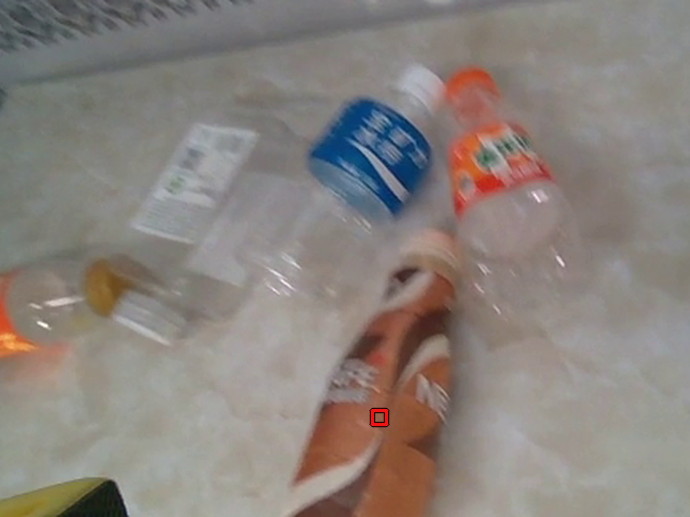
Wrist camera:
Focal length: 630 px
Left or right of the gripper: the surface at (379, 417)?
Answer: left
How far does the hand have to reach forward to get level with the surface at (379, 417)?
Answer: 145 millimeters
